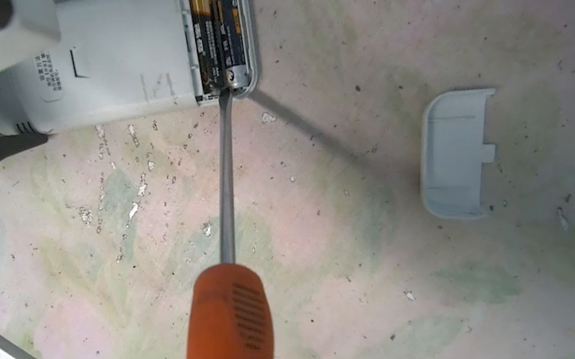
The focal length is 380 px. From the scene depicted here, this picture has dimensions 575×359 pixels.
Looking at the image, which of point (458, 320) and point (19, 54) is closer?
point (19, 54)

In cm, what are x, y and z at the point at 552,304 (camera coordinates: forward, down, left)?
(21.7, 6.0, -13.1)

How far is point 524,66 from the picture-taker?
20.0cm

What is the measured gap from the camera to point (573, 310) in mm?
218

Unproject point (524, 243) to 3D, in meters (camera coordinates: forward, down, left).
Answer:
(0.212, 0.030, -0.115)

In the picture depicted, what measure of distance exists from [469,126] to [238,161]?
0.364 feet

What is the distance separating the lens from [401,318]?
0.21m

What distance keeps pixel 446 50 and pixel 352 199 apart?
0.256 feet

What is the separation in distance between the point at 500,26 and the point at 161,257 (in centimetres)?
19.5

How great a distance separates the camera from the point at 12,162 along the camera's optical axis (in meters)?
0.19

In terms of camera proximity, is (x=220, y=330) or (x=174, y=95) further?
(x=174, y=95)

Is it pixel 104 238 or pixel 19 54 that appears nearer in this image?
pixel 19 54

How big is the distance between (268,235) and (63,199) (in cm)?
11.4

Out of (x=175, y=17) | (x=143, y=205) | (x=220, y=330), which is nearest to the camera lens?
(x=220, y=330)

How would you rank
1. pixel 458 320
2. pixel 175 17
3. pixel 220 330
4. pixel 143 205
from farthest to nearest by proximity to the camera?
pixel 458 320
pixel 143 205
pixel 175 17
pixel 220 330

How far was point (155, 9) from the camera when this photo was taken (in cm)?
17.3

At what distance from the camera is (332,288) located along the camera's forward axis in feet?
0.68

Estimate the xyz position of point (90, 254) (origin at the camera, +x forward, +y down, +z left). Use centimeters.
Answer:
(19.6, 4.0, 11.0)

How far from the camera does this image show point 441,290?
0.21 m

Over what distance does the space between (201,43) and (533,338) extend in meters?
0.22

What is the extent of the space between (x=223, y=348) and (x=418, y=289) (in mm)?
155

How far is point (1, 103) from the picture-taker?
168 millimetres

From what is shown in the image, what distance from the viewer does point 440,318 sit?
21.4 cm
